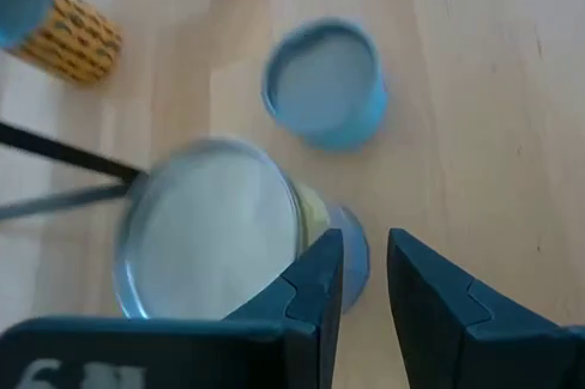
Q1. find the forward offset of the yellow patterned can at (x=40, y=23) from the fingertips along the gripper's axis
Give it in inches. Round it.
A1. About 7 in, forward only.

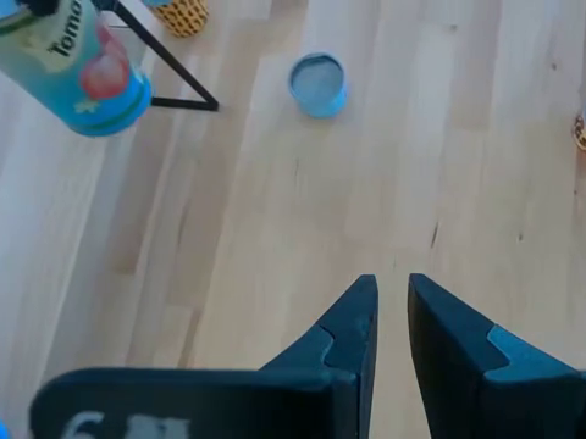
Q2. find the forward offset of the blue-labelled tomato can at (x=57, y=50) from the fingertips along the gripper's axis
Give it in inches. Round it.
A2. About 6 in, forward only.

